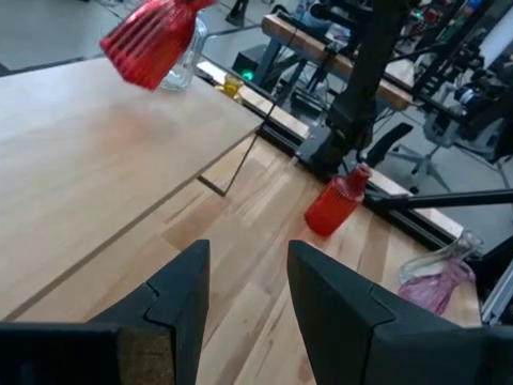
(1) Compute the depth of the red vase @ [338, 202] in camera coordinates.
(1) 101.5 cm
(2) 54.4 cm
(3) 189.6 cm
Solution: 2
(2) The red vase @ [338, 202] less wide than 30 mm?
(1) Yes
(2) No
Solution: 2
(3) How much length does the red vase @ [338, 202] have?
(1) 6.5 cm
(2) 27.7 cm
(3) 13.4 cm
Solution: 3
